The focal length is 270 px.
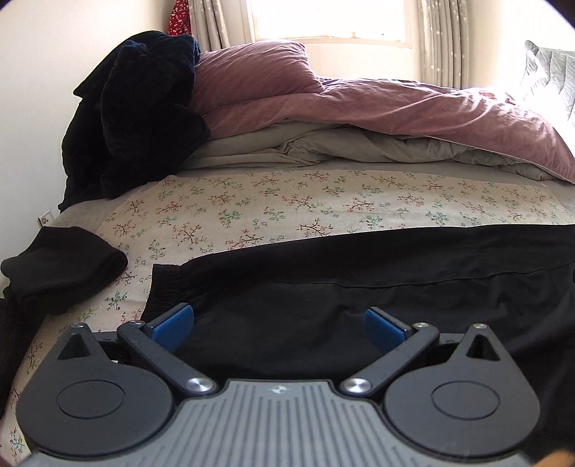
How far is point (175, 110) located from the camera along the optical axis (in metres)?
0.57

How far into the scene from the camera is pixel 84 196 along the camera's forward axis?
0.61m

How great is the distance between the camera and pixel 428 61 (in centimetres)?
163.0

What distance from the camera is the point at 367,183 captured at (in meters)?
0.53

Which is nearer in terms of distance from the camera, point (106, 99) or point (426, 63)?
point (106, 99)

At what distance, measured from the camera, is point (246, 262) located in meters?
0.35

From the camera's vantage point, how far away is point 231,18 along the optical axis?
1.70 meters

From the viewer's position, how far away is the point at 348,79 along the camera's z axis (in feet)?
2.07

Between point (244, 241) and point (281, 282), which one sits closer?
point (281, 282)

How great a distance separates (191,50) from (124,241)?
53.6 cm

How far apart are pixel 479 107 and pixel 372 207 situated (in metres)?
0.54

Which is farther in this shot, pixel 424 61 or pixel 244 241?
pixel 424 61

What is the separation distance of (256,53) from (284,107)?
0.749 ft

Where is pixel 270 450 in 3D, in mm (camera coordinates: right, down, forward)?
(-2, 40, 40)

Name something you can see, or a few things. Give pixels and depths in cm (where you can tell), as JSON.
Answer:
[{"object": "window", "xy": [331, 18]}, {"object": "smaller folded black garment", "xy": [60, 272], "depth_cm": 31.0}, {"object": "black pants", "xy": [359, 287], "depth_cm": 32.3}, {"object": "floral sheet", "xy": [287, 204], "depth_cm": 48.9}, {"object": "mauve duvet", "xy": [413, 111], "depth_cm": 54.2}, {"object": "gathered waistband", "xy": [165, 287], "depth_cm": 33.9}]

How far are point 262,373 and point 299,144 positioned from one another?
0.53 metres

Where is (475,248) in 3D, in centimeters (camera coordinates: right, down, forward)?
(31.2, 0.3, 34.5)

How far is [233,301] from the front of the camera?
32.4 cm
